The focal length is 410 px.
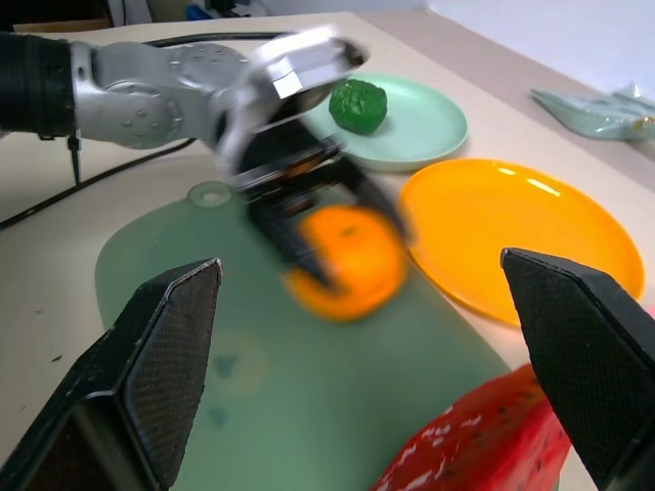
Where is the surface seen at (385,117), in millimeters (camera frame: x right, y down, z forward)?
(76, -154, 485)

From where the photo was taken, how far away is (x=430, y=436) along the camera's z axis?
203 millimetres

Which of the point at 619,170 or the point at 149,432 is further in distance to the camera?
the point at 619,170

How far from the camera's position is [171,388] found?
2.73 inches

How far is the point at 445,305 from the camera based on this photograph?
291mm

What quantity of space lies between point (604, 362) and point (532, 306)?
23 millimetres

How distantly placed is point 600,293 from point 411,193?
31.0 cm

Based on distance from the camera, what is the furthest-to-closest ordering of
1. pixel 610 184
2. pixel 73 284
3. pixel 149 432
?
pixel 610 184
pixel 73 284
pixel 149 432

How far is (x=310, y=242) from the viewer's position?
0.228 m

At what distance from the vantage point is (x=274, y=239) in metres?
0.228

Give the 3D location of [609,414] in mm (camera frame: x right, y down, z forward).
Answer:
(46, 27, 65)

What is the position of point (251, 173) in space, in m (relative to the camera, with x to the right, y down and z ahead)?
(-0.040, -0.041, 0.229)

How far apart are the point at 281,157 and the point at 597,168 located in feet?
1.329

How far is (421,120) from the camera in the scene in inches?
19.15

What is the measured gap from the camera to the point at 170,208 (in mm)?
336

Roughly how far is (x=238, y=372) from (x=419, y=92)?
41.9cm

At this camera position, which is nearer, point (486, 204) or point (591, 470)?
point (591, 470)

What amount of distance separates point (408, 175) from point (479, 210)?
7.6 centimetres

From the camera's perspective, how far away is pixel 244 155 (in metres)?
0.230

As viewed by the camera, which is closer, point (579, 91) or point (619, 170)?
point (619, 170)

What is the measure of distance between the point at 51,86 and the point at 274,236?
153 millimetres

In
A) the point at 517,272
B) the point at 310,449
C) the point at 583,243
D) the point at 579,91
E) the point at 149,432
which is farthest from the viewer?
the point at 579,91

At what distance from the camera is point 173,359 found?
0.232 feet
